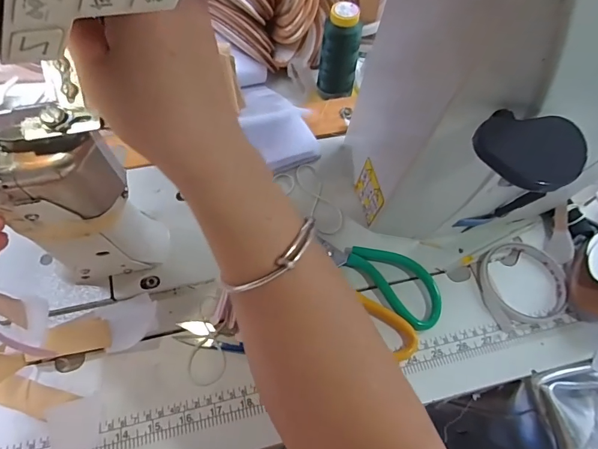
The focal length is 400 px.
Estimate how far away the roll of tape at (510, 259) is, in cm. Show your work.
Edges: (477, 284), (566, 284)
True size: about 8.9 cm
Size in pixels = 566 - 477 = 89 px
Depth = focal length * true size / size in pixels = 400 * 8.9 / 89 = 40.0 cm
